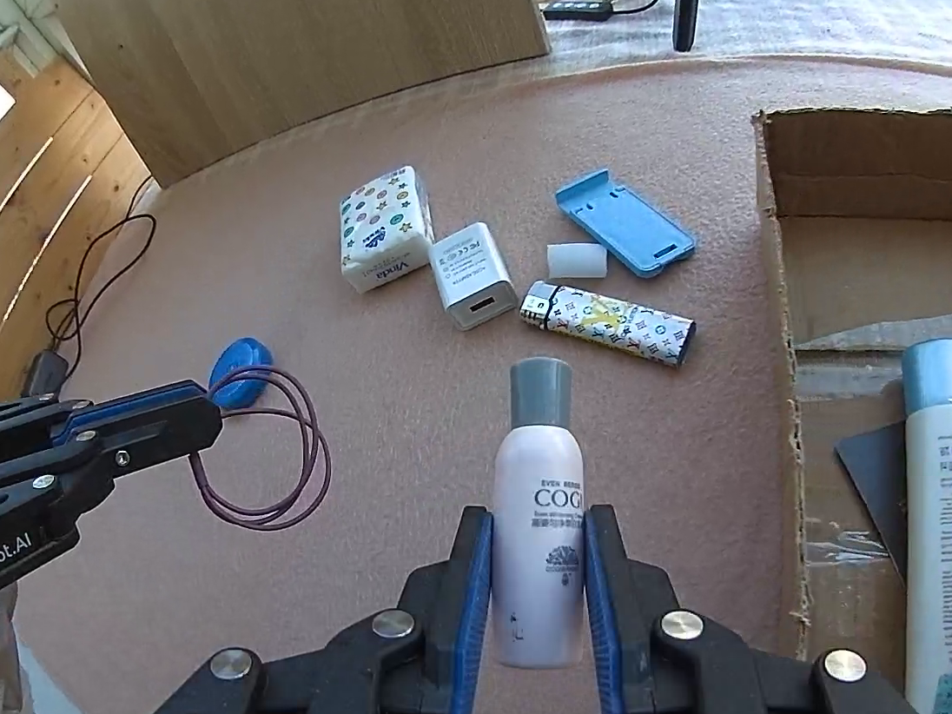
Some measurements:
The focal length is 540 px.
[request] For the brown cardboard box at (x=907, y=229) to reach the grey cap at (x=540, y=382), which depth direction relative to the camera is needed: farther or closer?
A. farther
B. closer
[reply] B. closer
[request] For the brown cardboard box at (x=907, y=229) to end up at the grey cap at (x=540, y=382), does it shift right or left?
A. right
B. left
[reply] B. left
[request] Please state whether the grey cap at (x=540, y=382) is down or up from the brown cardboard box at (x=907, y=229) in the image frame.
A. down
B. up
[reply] A. down
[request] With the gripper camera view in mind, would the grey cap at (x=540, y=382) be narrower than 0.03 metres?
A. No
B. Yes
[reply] B. Yes
